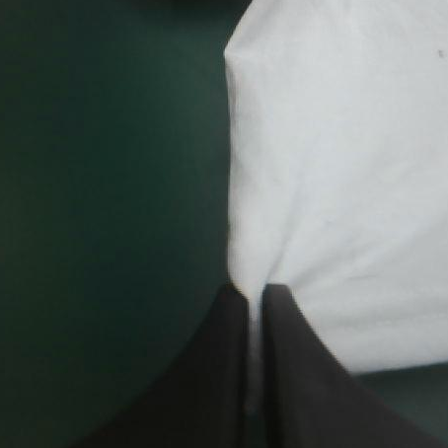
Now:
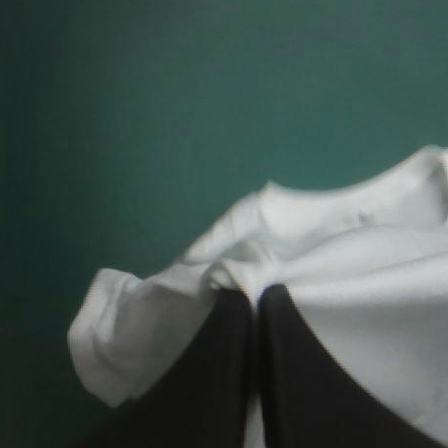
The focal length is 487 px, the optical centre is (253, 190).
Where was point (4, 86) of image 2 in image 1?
out of view
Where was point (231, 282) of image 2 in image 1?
moved
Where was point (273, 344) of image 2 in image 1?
on the gripper
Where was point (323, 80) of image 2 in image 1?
out of view
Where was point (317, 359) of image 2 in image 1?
on the gripper
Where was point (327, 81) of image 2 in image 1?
out of view
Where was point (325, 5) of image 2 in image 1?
out of view
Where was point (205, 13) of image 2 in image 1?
out of view
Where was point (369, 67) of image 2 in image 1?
out of view
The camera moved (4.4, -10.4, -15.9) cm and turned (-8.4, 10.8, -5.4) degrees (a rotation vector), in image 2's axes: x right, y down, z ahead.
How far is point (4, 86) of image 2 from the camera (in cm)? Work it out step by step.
Same point in image 1: out of view, so can't triangulate
Depth by eye ~ 38.4 cm
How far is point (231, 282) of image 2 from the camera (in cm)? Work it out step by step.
Same point in image 1: it moved, so can't triangulate
Depth by eye ~ 11.6 cm
